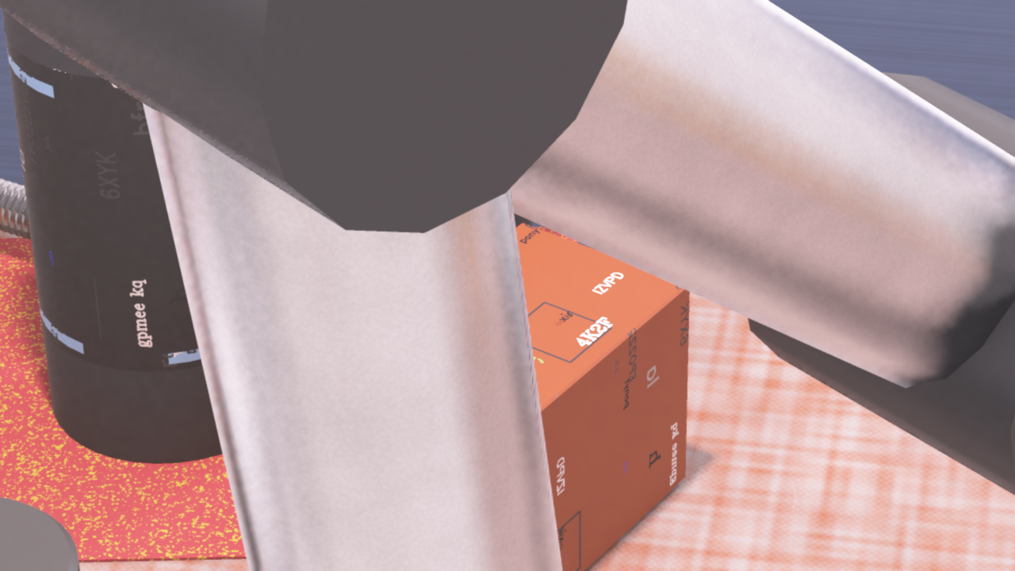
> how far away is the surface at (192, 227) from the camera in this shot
509 millimeters.
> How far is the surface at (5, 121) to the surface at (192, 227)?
1061 millimeters.
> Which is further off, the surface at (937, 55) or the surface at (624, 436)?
The surface at (937, 55).
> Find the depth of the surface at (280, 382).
520 millimeters.
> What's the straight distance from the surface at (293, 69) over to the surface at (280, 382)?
89 millimeters.
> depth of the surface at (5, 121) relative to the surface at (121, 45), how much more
1072 millimeters.
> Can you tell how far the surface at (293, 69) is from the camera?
447 millimeters.
